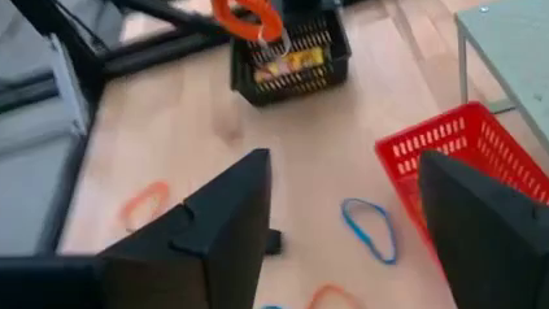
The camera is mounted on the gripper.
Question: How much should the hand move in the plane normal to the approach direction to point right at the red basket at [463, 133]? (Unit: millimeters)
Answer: 139 mm to the right; 123 mm down

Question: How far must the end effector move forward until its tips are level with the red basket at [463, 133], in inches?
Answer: 11.0 in

